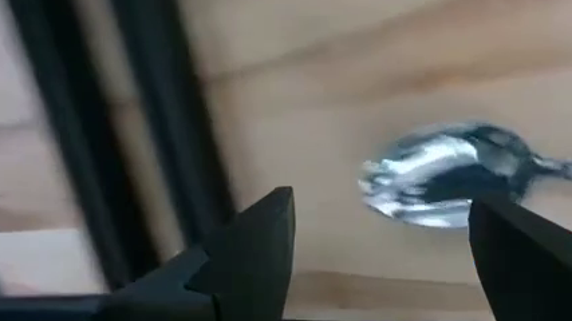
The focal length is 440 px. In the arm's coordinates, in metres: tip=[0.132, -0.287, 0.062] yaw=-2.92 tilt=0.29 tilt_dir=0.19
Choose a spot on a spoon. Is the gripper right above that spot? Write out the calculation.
Spoon: pixel (456, 161)
Going straight down, the gripper lands at: (412, 137)
Offset right in the image ≈ 0.016 m
Offset up in the image ≈ -0.005 m
Image right, in the arm's axes = (cos(yaw), sin(yaw)) = (cos(-2.92), sin(-2.92)) = (-0.976, -0.220)
Image up, in the arm's axes = (-sin(yaw), cos(yaw)) = (0.220, -0.976)
Move = offset right · image right + offset up · image up = 0.016 · (-0.976, -0.220) + (-0.005) · (0.220, -0.976) = (-0.017, 0.001) m
Goal = tip + move = (0.132, -0.287) + (-0.017, 0.001) = (0.115, -0.286) m
Length of the move = √((-0.017)² + 0.001²) = 0.017 m
Lined up (within 0.02 m)? 0.017 < 0.02, so yes
